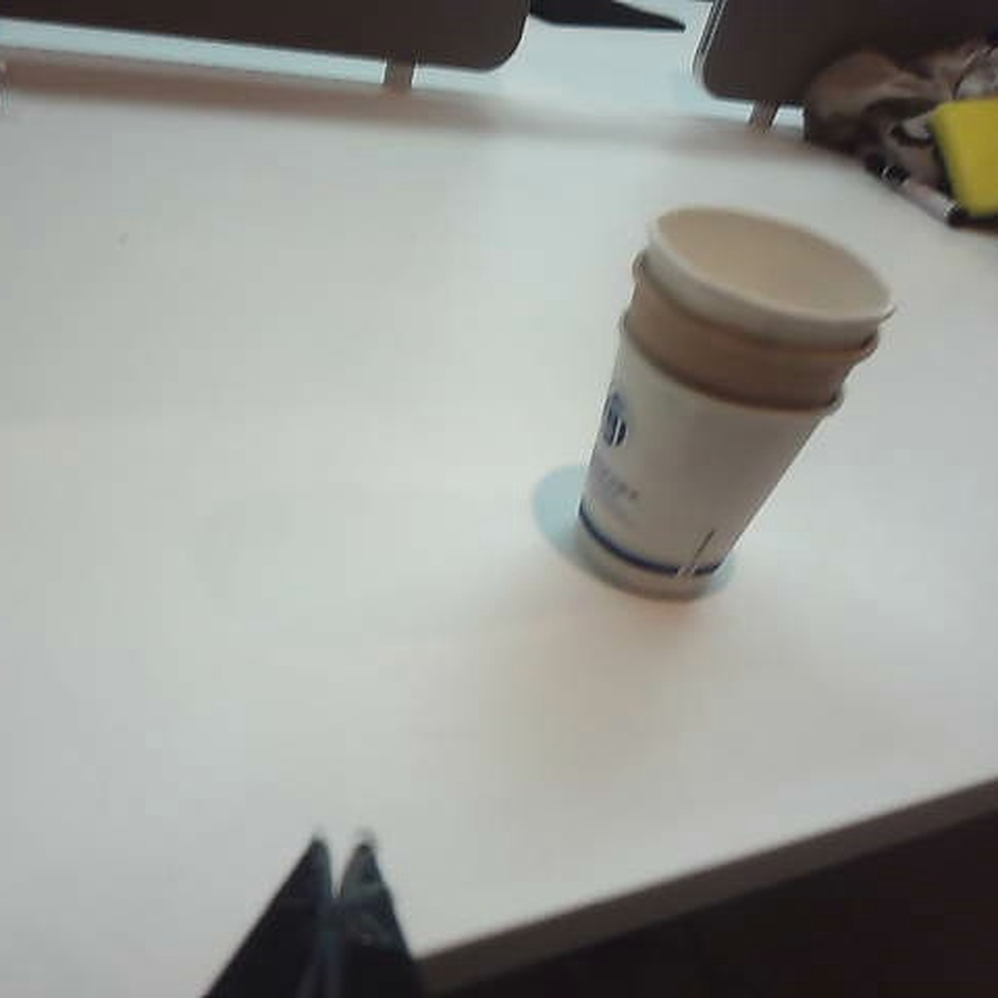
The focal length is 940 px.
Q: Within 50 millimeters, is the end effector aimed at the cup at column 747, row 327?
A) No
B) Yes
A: A) No
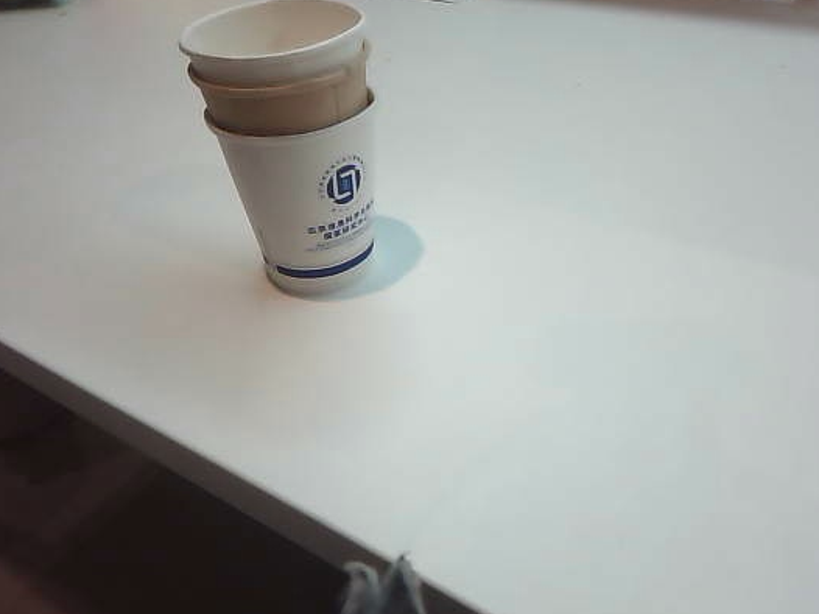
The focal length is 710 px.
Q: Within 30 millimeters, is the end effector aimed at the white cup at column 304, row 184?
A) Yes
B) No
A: B) No
